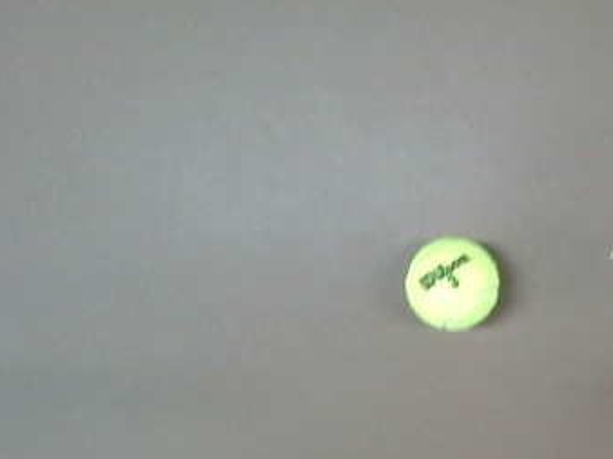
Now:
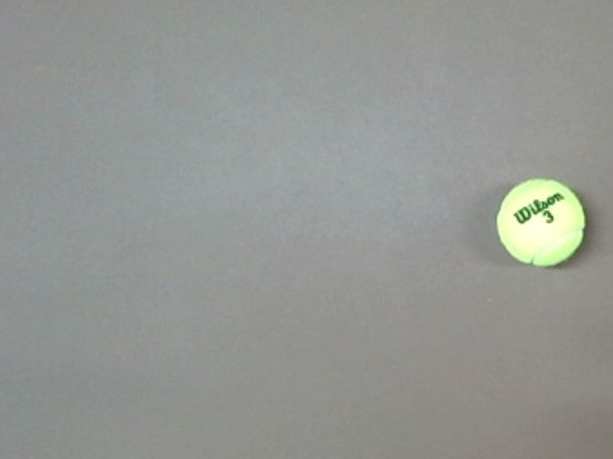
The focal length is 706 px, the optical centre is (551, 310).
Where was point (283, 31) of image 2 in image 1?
[174, 95]
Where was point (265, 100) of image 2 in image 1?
[161, 168]
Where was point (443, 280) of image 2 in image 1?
[360, 345]
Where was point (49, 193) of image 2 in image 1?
out of view
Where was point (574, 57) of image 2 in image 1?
[480, 101]
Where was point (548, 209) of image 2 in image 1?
[453, 273]
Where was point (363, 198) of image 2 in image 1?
[271, 265]
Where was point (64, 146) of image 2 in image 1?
out of view
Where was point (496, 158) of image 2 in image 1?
[405, 214]
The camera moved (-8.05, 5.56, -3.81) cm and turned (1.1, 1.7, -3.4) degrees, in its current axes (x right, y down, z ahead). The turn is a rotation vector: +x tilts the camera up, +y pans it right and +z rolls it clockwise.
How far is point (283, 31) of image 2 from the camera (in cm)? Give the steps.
Same point in image 1: (174, 95)
Lens distortion: small
Corrected for the turn = (174, 95) rotated by (-1.1, -1.7, 3.4) degrees = (162, 84)
Shift in x = 162 - 283 = -121 px
Pixels from centre = 162 - 551 = -389 px
Depth = (focal length * move right - pixels from centre * move ahead) / shift = (706 * (-8.05) - (-389) * (-3.81)) / (-121) = (-5683.3 - 1482.09) / (-121) = -7165.39 / (-121) = 59.2 cm
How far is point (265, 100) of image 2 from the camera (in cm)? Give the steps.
Same point in image 1: (161, 168)
Lens distortion: small
Corrected for the turn = (161, 168) rotated by (-1.1, -1.7, 3.4) degrees = (144, 156)
Shift in x = 144 - 265 = -121 px
Pixels from centre = 144 - 551 = -407 px
Depth = (focal length * move right - pixels from centre * move ahead) / shift = (706 * (-8.05) - (-407) * (-3.81)) / (-121) = (-5683.3 - 1550.67) / (-121) = -7233.97 / (-121) = 59.8 cm
